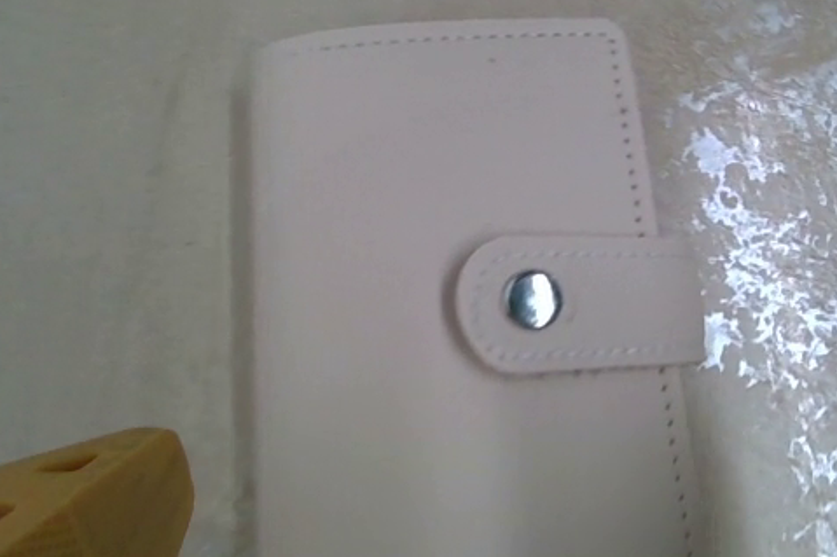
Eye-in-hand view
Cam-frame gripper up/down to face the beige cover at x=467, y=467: Down
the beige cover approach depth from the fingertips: 1.5 cm
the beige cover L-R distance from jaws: Left by 0.9 cm
